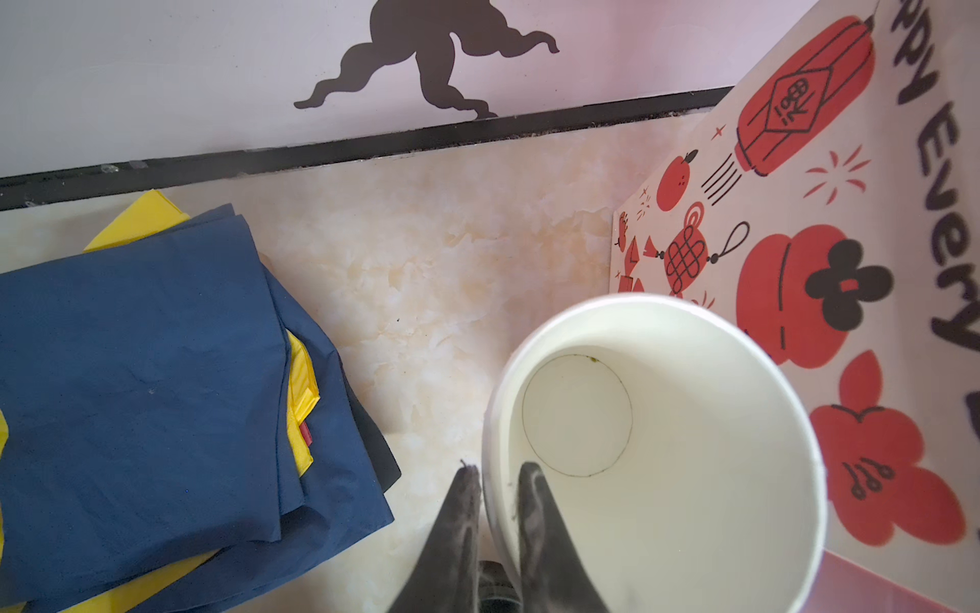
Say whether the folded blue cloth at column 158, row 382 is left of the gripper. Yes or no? Yes.
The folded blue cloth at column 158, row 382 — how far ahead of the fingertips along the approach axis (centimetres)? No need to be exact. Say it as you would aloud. Thirteen centimetres.
